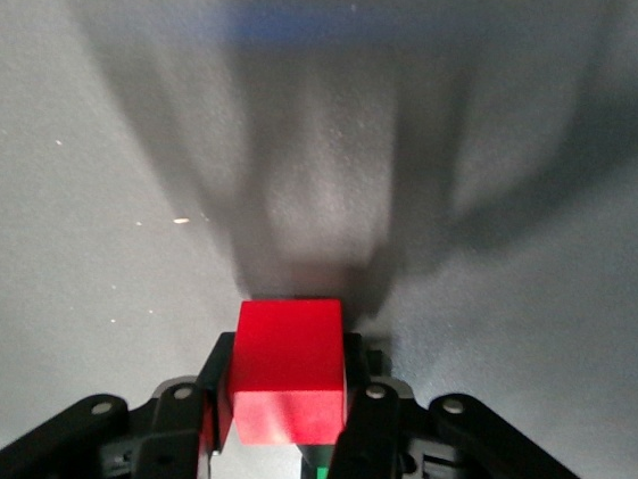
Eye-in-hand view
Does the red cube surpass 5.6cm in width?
nope
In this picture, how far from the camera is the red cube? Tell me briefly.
The red cube is at a depth of 13.3cm.
